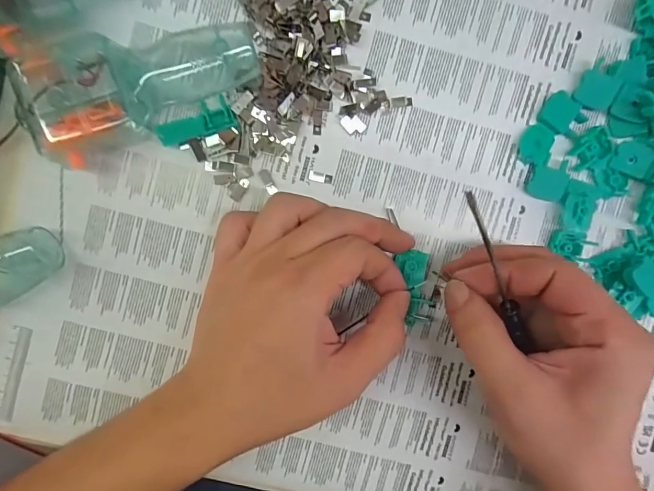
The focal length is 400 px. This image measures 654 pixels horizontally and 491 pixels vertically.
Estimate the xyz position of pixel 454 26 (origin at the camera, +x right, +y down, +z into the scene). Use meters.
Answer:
(0.074, -0.126, 0.229)

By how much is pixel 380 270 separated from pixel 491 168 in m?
0.095

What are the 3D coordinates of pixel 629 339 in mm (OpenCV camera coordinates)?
(131, 41, 171)

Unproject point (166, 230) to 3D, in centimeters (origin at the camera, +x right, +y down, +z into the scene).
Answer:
(-9.3, -0.9, 23.0)

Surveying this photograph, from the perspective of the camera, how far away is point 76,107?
0.642ft

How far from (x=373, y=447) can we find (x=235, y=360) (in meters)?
0.123

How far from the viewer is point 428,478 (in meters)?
0.247

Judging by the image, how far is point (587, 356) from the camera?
17.3cm

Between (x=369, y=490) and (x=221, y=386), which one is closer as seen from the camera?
(x=221, y=386)

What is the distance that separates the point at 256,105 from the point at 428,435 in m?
0.222

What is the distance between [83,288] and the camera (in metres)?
0.229

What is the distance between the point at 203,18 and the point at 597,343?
0.256 m

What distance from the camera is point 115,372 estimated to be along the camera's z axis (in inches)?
9.18

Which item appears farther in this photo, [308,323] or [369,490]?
[369,490]

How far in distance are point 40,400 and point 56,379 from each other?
0.050ft

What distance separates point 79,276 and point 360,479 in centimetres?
20.7

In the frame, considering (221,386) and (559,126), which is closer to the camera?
(221,386)

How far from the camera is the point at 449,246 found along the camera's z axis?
0.239 meters

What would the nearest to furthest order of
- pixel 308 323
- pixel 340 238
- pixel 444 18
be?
pixel 308 323 → pixel 340 238 → pixel 444 18

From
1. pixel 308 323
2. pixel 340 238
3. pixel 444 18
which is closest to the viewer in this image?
pixel 308 323

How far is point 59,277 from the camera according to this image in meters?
0.223

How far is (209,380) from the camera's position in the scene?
18.0 centimetres

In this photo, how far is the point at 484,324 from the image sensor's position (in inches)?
7.44
